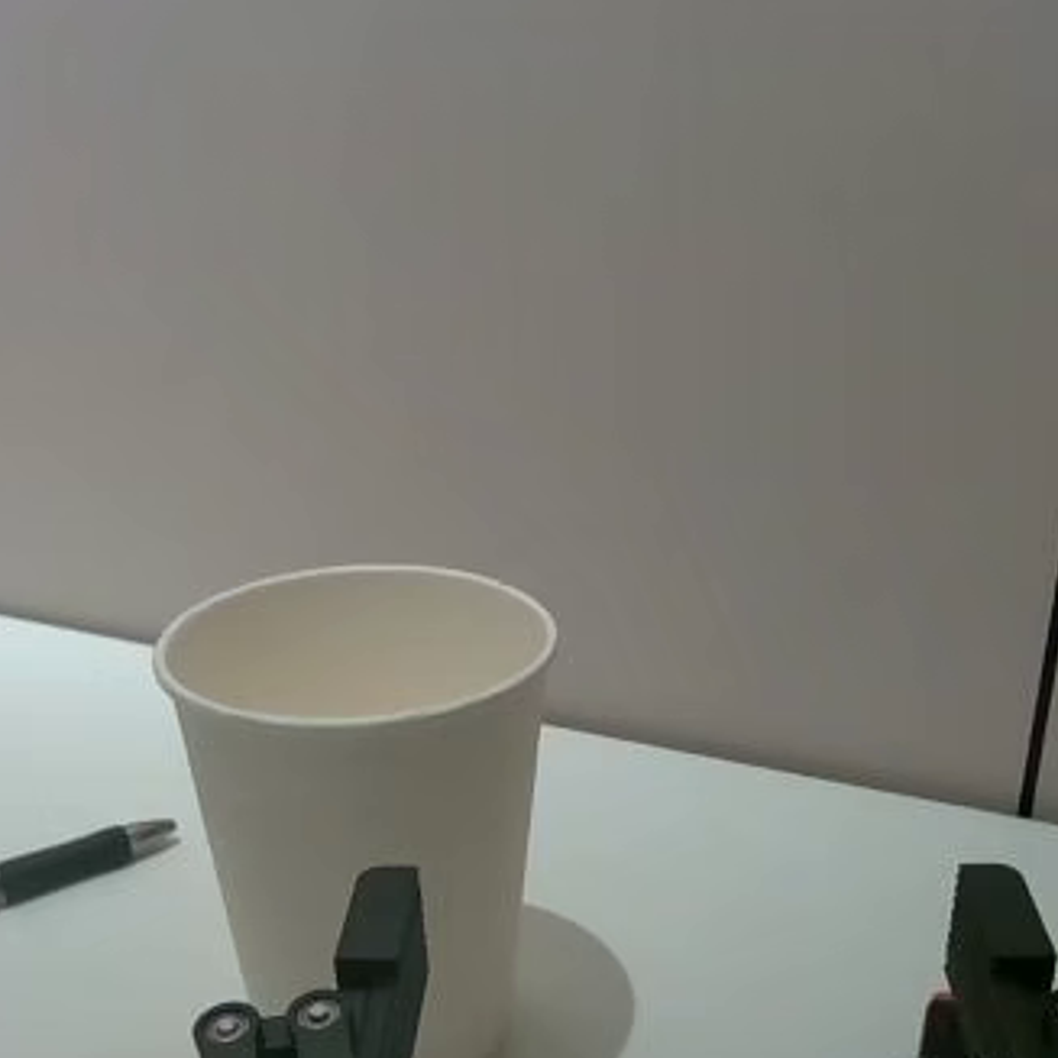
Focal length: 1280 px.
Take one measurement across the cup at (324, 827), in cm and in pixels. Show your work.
True span ≈ 7.4 cm
Edge pixels: (202, 813), (527, 851)
Apparent span = √((527 - 202)² + (851 - 813)²) = 327 px
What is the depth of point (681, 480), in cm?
43.7
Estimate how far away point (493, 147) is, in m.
0.416
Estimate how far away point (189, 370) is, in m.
0.495
